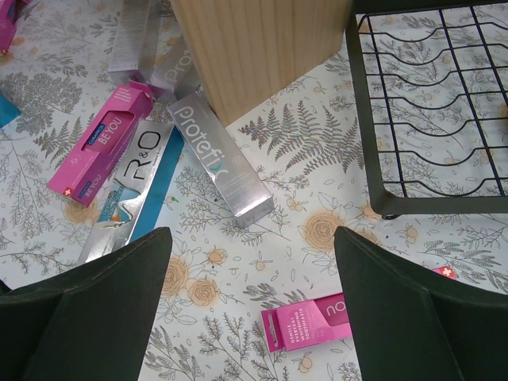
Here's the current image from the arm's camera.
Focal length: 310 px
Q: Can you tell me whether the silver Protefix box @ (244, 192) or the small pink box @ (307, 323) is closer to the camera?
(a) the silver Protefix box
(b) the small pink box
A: b
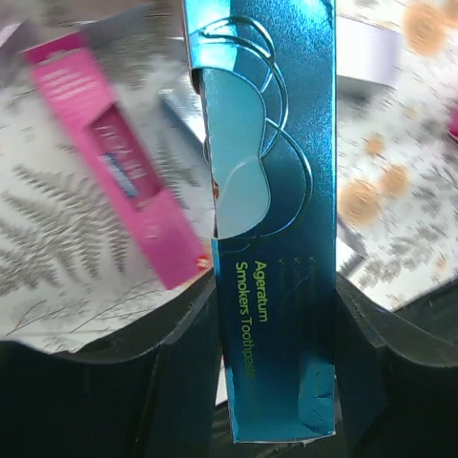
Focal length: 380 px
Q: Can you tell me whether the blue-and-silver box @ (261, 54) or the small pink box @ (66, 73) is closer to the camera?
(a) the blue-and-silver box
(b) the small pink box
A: a
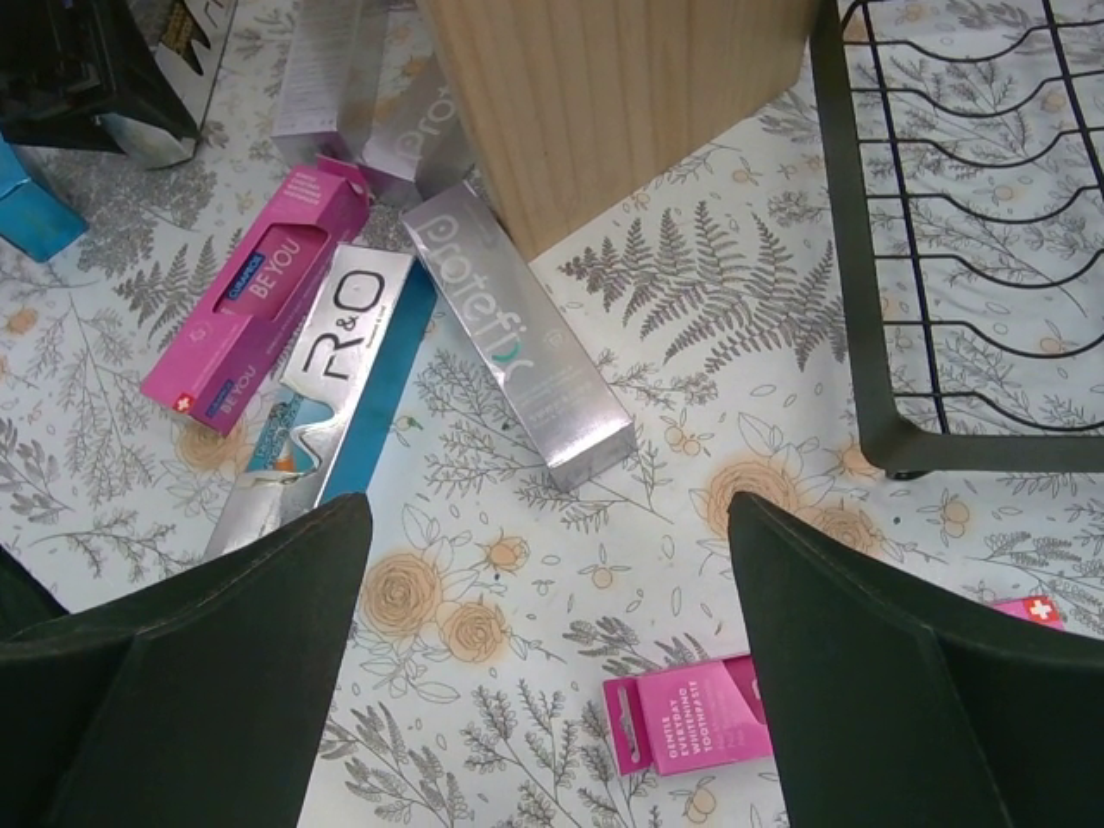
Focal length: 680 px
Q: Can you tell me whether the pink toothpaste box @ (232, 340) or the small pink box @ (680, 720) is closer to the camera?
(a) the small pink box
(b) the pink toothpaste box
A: a
